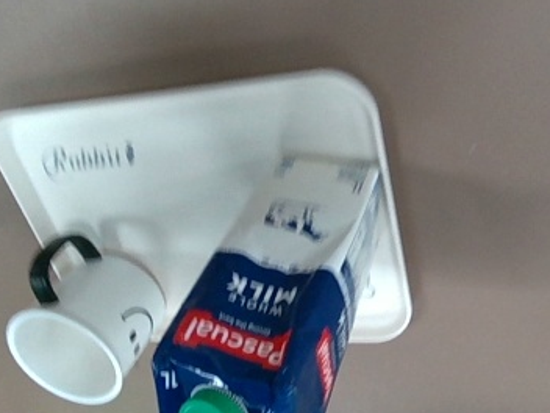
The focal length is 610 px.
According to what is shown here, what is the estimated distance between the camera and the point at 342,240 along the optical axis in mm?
340

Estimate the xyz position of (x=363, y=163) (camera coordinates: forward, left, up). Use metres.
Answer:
(0.408, -0.060, 0.029)

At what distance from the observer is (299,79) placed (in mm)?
393

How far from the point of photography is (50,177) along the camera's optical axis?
1.667 feet

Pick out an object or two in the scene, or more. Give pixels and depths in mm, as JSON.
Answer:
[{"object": "milk", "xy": [266, 346], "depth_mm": 276}, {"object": "tray", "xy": [167, 141], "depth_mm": 454}, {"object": "cup", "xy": [88, 330], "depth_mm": 444}]

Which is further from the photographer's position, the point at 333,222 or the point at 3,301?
the point at 3,301

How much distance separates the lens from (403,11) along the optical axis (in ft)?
1.164

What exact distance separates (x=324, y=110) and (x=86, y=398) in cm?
29.3

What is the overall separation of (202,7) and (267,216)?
0.142 m

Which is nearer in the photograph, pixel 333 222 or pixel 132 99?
pixel 333 222

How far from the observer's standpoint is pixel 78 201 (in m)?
0.512

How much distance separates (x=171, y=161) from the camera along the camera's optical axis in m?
0.462

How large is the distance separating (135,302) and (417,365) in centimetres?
24.0

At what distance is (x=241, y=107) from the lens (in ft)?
1.373

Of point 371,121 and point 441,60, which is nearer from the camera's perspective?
point 441,60

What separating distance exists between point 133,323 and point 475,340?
0.271 meters

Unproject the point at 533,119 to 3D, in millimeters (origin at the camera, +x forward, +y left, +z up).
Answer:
(360, -160, 54)

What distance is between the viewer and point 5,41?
0.459 m
